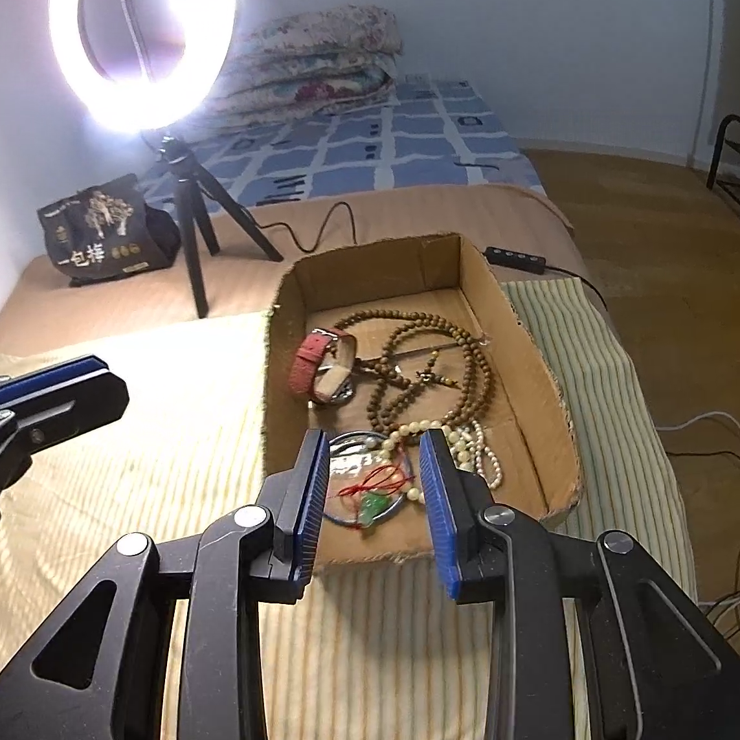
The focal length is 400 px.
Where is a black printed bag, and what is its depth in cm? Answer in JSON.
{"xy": [103, 233], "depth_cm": 47.2}
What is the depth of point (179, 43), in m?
0.24
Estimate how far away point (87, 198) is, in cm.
43.3
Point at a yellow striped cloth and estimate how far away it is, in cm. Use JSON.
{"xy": [373, 662], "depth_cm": 17.8}
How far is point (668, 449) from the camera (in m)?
0.54
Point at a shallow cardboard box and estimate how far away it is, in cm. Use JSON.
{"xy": [438, 274], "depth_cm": 37.6}
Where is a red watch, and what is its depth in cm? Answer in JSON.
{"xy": [305, 370], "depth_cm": 27.6}
